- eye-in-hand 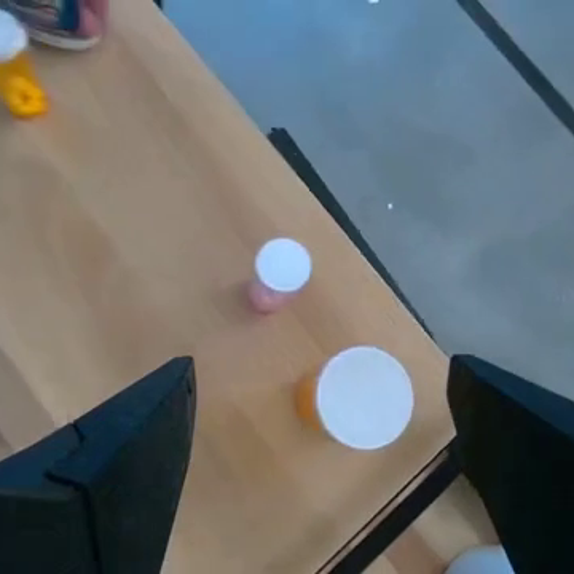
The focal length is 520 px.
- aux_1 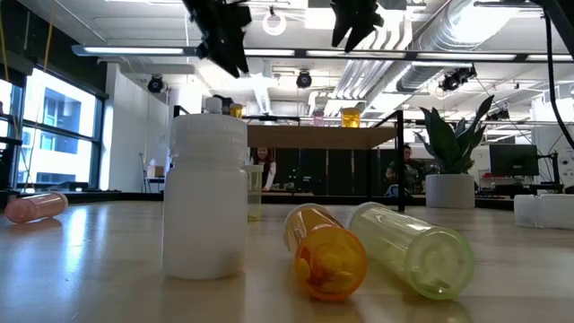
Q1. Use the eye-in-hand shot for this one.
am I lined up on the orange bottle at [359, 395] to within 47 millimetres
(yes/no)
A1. no

